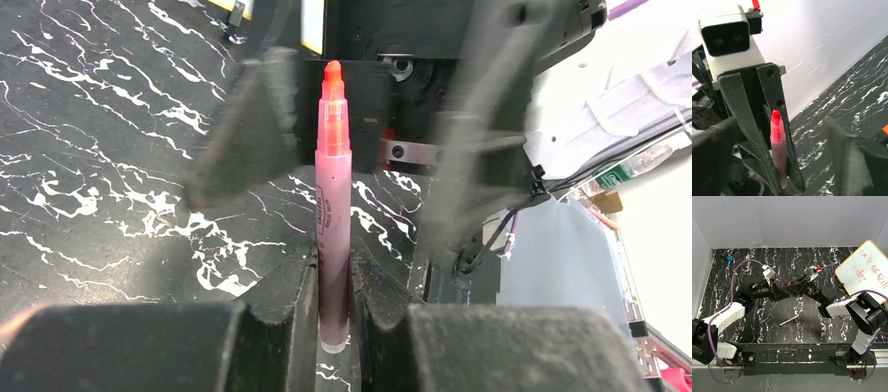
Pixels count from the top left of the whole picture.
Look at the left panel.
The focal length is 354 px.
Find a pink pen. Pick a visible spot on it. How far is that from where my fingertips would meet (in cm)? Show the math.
Where the fingertips would meet: pixel (334, 241), depth ≈ 14.9 cm
Pink pen: pixel (333, 204), depth ≈ 10.6 cm
Forward = object depth - fingertip depth = 10.6 - 14.9 = -4.3 cm
Right of the fingertips ≈ 0.0 cm
Down from the fingertips ≈ -1.6 cm
Distance = √(forward² + right² + down²) = √((-4.3)² + 0.0² + (-1.6)²) = 4.6 cm
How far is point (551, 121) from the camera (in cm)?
40.7
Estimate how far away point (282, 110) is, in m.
0.145
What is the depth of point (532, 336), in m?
0.032
